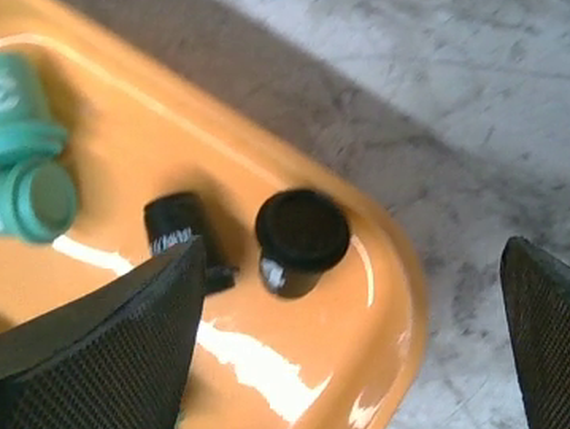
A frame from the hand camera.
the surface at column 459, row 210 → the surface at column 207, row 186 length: 4.4 inches
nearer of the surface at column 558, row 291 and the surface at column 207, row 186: The surface at column 558, row 291
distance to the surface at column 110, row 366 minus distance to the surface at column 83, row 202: -7.5 inches
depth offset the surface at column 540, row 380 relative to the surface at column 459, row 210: -6.0 inches
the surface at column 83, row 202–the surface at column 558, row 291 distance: 9.2 inches
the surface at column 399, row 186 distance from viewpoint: 10.6 inches
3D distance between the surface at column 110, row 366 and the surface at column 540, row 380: 3.0 inches
